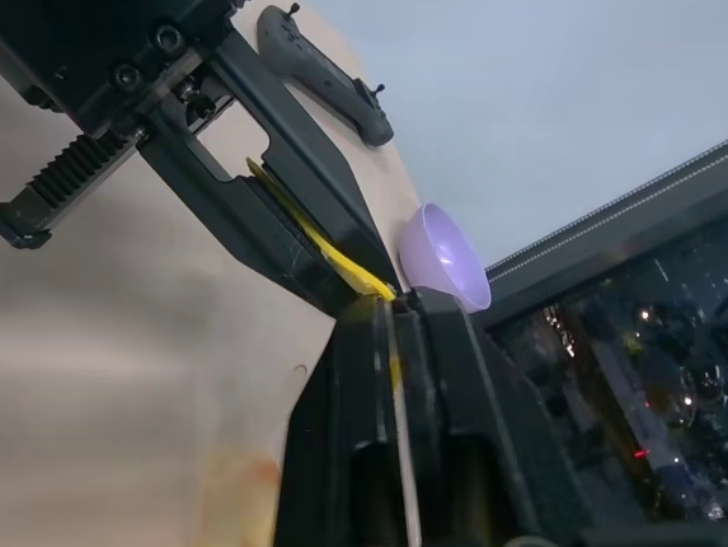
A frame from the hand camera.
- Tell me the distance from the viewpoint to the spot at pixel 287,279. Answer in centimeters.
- Approx. 12 centimeters
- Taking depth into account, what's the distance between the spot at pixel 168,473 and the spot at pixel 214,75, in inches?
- Approx. 7 inches
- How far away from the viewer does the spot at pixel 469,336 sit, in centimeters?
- Approx. 7 centimeters
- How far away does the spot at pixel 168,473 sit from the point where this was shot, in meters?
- Approx. 0.21 meters
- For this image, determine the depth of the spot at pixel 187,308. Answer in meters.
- Approx. 0.25 meters
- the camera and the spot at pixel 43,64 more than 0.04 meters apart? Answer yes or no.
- Yes
